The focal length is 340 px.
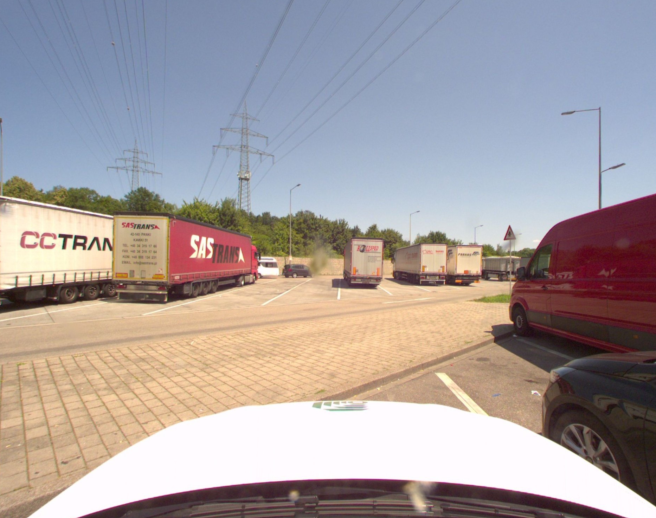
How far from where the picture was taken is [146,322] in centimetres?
1037

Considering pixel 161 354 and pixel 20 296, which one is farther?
pixel 20 296

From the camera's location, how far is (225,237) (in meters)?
22.4

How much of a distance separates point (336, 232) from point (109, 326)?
5135cm

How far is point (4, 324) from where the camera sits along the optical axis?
33.9 feet

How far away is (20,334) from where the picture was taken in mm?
8685

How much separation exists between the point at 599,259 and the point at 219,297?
17.0m

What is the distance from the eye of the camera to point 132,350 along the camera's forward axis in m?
5.97

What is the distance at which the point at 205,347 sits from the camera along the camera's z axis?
20.5 feet

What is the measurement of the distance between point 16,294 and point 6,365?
1041cm

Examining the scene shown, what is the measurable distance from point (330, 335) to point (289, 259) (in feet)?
139

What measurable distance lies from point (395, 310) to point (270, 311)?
4627mm

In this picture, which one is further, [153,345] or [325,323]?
[325,323]

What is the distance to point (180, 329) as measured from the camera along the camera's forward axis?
899 cm

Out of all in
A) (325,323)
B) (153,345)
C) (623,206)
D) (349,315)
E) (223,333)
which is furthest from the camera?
(349,315)

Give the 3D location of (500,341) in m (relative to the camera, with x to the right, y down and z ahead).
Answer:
(3.73, 1.76, 7.19)

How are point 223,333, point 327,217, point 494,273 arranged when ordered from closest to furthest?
1. point 223,333
2. point 494,273
3. point 327,217

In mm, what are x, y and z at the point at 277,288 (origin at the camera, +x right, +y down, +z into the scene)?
(-3685, 2193, 25197)

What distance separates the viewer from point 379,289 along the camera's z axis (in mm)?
26962

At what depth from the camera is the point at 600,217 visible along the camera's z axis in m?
5.38

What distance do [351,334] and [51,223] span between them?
13.5m

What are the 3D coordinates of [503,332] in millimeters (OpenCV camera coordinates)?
(4087, 1685, 7778)

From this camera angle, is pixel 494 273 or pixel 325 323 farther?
pixel 494 273
